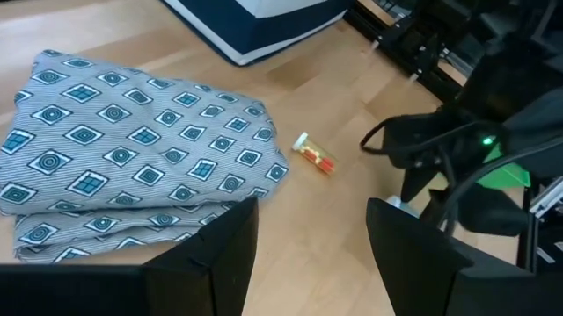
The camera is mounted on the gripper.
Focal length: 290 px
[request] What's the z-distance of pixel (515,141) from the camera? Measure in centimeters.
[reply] About 22.4 cm.
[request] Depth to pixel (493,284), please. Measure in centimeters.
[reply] It's roughly 4.9 cm from the lens.
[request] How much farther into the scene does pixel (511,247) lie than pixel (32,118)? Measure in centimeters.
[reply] Pixel (511,247) is farther by 24.9 cm.
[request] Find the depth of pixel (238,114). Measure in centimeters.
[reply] 28.8 cm or so.
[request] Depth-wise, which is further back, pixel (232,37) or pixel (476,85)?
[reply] Pixel (232,37), by depth.
